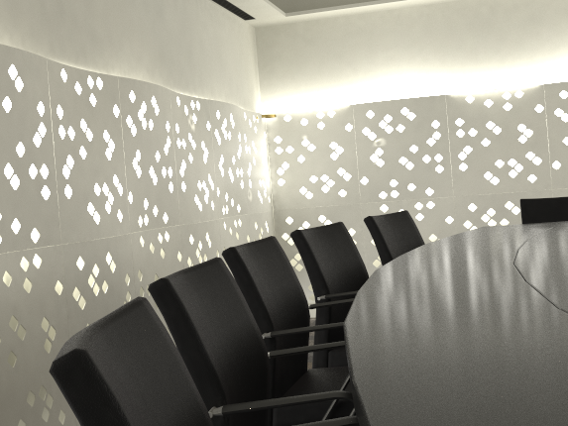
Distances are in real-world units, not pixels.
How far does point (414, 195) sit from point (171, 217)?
6.95 feet

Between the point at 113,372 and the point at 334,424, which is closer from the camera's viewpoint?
the point at 113,372

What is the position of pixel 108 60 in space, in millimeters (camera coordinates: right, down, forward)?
(-739, -641, 3665)

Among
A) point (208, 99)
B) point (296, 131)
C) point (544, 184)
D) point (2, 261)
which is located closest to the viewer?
point (2, 261)

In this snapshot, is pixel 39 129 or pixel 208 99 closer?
pixel 39 129

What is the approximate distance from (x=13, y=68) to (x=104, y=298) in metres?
0.94

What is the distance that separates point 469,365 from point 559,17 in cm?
497

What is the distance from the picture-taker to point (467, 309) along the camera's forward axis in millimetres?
1508

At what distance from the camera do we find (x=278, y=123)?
5903 mm

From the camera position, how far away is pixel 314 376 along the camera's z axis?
2366 mm

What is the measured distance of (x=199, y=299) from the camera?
1611 mm

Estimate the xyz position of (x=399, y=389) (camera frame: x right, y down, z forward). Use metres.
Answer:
(0.13, 0.19, 0.97)

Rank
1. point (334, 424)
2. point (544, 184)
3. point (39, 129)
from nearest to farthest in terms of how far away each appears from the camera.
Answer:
point (334, 424)
point (39, 129)
point (544, 184)

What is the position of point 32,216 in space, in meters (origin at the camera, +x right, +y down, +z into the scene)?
(-0.83, 0.01, 2.88)

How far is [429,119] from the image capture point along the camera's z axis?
5.65 metres

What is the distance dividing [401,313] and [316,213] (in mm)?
4325

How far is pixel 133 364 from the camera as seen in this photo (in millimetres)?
1008

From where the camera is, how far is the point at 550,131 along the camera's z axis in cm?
549

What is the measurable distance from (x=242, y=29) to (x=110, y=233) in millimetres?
2712

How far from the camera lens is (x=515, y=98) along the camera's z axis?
5543 mm

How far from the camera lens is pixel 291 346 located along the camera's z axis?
2.37m

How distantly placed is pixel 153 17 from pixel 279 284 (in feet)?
7.29

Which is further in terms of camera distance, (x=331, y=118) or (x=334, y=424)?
(x=331, y=118)
